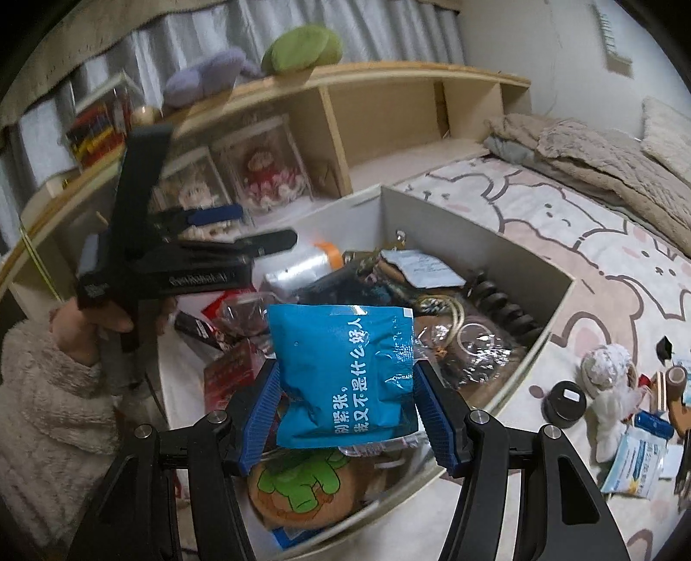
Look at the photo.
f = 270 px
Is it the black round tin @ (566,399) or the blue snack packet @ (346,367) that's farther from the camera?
the black round tin
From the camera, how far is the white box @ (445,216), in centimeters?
27 centimeters
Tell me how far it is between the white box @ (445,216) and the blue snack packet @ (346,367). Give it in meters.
0.23 meters
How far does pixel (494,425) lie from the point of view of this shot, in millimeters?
68 millimeters
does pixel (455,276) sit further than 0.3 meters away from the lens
no
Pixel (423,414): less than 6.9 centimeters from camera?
no
